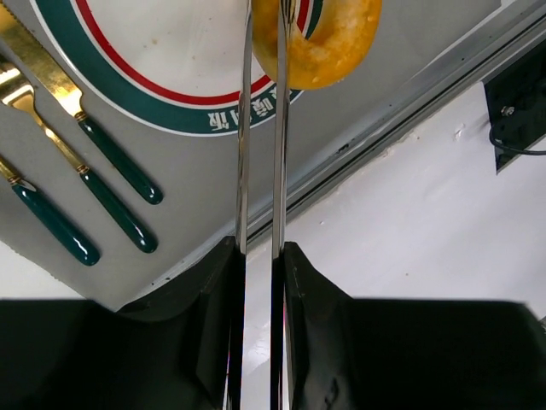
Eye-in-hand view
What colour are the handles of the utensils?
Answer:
Dark green
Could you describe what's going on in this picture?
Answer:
A black gripper with two long metal prongs reaches over a grey surface, where a shiny orange-brown, ring-shaped piece of food sits at the edge of a round plate. Three utensils with gold-coloured metal lie to the left. Beyond the edge of the grey surface is a white area with a dark object and a cable.
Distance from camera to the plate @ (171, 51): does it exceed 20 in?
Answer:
no
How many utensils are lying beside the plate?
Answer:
Three
